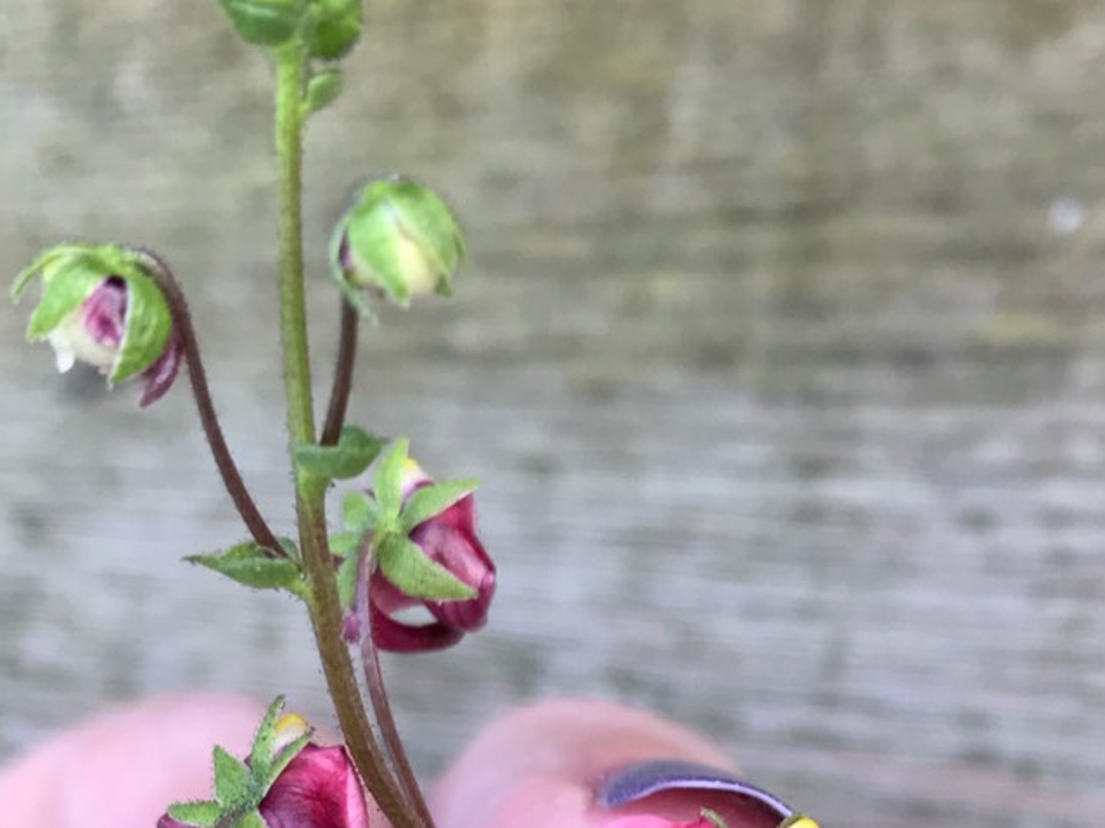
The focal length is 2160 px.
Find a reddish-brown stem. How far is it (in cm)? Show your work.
Position in the image: (208, 407)
Edges: (149, 251), (270, 555)
Apparent span = √((270 - 149)² + (555 - 251)²) = 327 px
Physical span ≈ 1.6 cm
Distance from the camera = focal length × physical span / apparent span = 2160 × 1.6 / 327 = 10.6 cm
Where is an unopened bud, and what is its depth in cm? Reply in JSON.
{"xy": [104, 315], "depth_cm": 10.4}
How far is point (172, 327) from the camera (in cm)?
10.5
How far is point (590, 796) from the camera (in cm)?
14.7
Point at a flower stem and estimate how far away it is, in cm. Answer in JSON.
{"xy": [317, 521], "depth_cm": 10.0}
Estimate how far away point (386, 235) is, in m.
0.102
